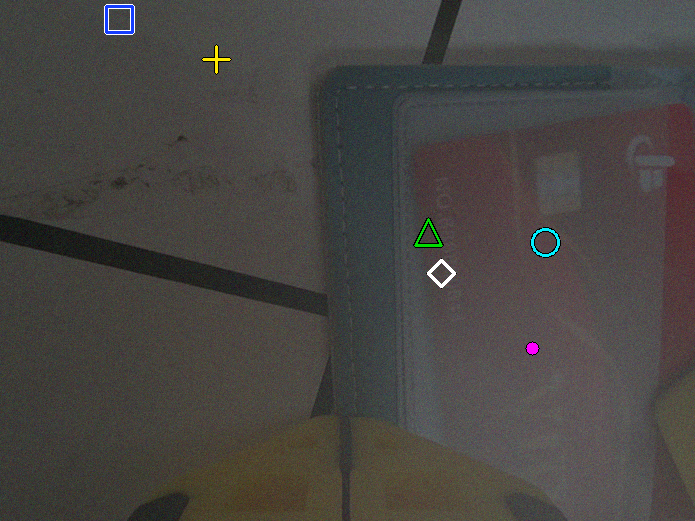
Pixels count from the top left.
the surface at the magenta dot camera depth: 9.5 cm
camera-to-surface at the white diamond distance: 8.8 cm
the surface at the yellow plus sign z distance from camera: 7.5 cm
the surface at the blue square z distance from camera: 6.9 cm
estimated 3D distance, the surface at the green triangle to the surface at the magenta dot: 3.2 cm
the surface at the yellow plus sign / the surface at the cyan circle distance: 6.5 cm
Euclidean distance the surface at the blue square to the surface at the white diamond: 6.5 cm
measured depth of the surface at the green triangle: 8.6 cm
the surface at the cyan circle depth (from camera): 9.1 cm
